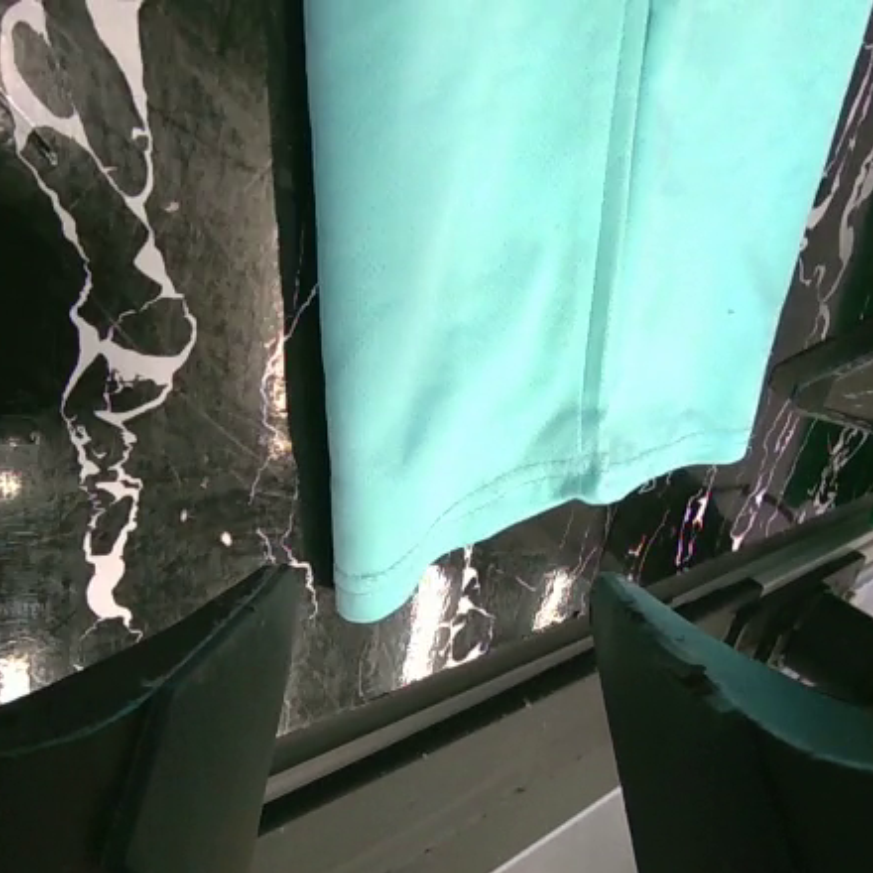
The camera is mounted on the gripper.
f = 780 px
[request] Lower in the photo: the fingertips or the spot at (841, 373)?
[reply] the fingertips
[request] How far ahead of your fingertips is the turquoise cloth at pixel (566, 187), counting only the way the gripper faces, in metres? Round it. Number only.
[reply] 0.11
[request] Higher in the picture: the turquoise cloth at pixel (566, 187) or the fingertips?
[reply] the turquoise cloth at pixel (566, 187)
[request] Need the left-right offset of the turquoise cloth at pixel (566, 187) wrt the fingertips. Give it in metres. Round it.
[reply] right by 0.03
